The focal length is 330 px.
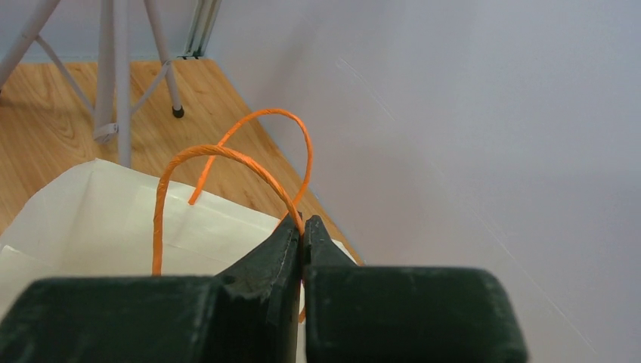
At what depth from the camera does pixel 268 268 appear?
8.4 cm

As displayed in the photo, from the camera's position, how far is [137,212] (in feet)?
0.77

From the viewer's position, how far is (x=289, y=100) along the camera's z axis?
2.080ft

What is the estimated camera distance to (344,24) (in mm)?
516

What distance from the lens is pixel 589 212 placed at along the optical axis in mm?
381

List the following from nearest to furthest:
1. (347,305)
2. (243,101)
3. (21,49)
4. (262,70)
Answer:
(347,305), (21,49), (262,70), (243,101)

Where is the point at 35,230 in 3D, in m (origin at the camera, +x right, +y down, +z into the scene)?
(-0.169, 0.030, 0.192)

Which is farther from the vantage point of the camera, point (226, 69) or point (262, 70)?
point (226, 69)

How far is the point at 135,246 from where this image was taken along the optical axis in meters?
0.24

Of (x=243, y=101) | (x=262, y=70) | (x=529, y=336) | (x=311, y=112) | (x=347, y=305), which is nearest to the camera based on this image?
(x=347, y=305)

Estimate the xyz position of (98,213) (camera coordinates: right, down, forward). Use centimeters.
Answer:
(-15.2, 2.4, 22.3)

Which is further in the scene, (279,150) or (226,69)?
(226,69)

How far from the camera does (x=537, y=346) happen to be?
0.46 metres

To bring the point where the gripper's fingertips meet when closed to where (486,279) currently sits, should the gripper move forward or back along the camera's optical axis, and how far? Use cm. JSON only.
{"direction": "back", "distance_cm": 11.3}

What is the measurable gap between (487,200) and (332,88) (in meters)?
0.30

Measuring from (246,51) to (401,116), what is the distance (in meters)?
0.37

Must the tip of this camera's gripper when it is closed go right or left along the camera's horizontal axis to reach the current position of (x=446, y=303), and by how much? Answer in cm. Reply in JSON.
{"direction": "right", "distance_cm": 1.9}

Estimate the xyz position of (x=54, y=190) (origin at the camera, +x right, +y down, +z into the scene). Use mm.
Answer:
(-165, 7, 201)

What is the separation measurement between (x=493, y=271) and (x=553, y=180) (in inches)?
6.13

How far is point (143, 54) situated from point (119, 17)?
42.8 cm

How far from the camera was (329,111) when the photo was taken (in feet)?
1.90

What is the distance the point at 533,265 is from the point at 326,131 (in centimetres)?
37.7

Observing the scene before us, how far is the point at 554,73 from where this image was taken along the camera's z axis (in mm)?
369

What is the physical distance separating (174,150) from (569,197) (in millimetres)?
577

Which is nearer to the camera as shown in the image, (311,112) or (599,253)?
(599,253)

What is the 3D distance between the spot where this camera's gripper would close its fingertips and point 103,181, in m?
0.16

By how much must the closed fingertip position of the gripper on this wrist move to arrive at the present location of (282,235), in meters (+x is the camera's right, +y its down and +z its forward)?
(-0.006, 0.001, -0.038)
